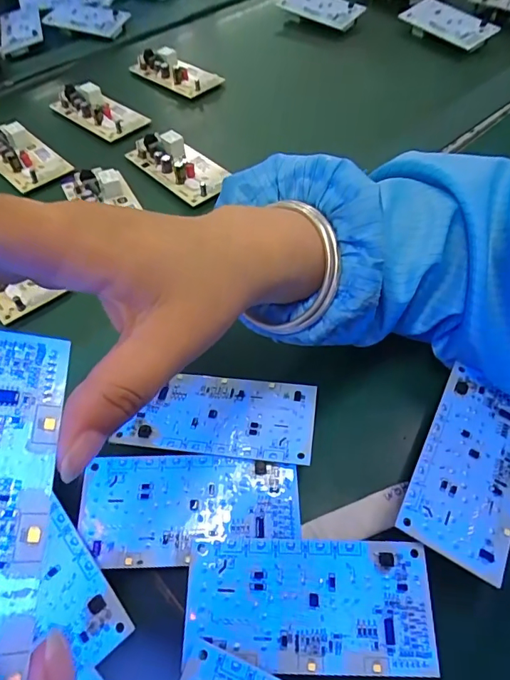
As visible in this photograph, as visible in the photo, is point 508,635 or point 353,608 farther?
point 508,635

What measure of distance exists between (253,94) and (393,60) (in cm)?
32.3

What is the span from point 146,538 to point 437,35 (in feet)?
2.15

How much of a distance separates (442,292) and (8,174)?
40.4 cm

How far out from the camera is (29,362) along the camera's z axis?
138 millimetres

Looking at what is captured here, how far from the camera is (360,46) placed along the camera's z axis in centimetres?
63.2

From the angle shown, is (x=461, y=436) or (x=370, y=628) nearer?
(x=370, y=628)

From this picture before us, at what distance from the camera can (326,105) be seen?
2.828ft

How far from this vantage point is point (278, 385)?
0.940 feet

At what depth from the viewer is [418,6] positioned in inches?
24.12

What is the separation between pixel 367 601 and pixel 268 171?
8.49 inches

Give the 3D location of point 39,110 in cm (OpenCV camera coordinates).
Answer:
(-23.8, -25.3, 51.1)

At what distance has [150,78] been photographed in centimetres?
53.5

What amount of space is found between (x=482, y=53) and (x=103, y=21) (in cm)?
48.3

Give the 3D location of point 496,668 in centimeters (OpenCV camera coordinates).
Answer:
(12.5, 17.0, 24.0)

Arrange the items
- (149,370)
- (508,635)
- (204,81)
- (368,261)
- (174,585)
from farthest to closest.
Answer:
1. (204,81)
2. (508,635)
3. (174,585)
4. (368,261)
5. (149,370)

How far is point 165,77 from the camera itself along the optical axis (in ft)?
1.72

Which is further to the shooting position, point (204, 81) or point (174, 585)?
point (204, 81)

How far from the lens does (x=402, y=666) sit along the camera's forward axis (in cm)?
20.8

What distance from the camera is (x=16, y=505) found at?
0.389 feet

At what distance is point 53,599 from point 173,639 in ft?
0.20

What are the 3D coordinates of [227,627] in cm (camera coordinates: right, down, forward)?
(-1.3, 13.2, 21.3)

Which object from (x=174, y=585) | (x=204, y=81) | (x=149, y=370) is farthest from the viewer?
(x=204, y=81)
